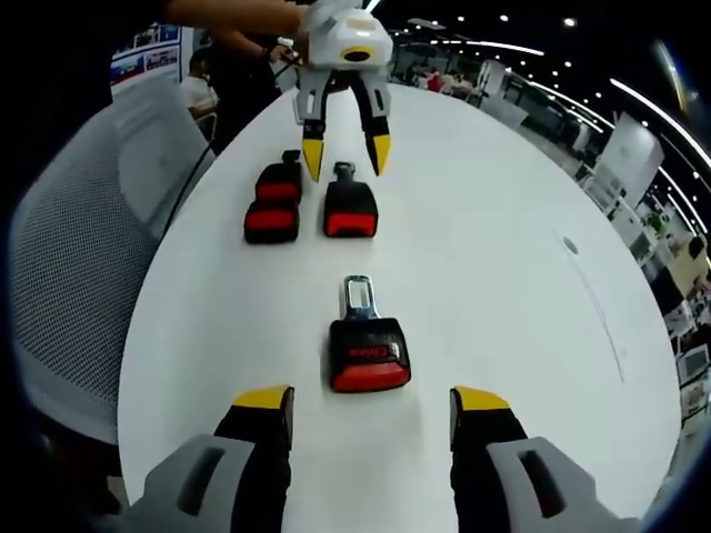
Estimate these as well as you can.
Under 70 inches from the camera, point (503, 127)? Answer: yes
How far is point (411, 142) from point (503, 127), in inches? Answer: 38 inches
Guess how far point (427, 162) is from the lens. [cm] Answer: 39 centimetres
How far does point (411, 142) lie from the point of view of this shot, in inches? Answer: 17 inches
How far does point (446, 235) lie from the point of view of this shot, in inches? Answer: 11 inches
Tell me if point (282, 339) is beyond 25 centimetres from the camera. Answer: no
